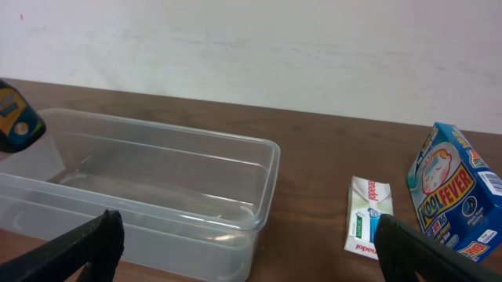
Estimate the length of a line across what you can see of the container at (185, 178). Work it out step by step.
True size ≈ 15.7 cm
Opposite edges: (124, 259), (146, 121)
Size in the image = sqrt((146 - 124)^2 + (259 - 121)^2) = 140 px
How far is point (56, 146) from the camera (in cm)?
34.2
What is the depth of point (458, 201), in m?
0.264
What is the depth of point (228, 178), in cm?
33.0
